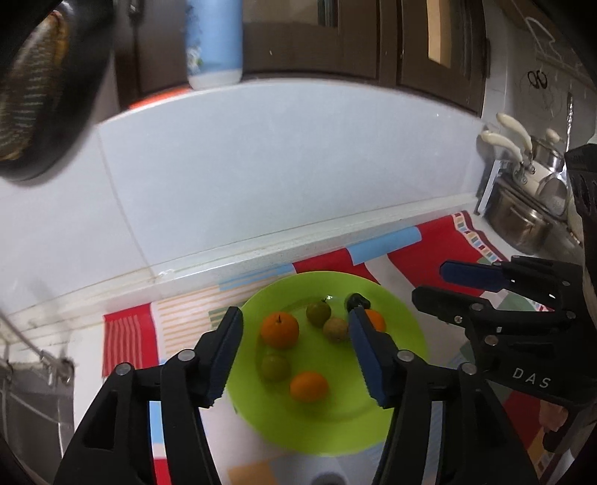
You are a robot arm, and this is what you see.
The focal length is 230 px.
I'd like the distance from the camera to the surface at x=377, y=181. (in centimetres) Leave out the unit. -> 30.7
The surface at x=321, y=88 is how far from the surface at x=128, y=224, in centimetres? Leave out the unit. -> 25.6
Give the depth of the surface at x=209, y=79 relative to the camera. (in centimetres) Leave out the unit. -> 16.0
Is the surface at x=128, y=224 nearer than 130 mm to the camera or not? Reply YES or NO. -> NO
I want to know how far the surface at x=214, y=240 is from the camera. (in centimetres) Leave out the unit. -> 26.6
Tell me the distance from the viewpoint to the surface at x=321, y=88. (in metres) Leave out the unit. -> 0.196
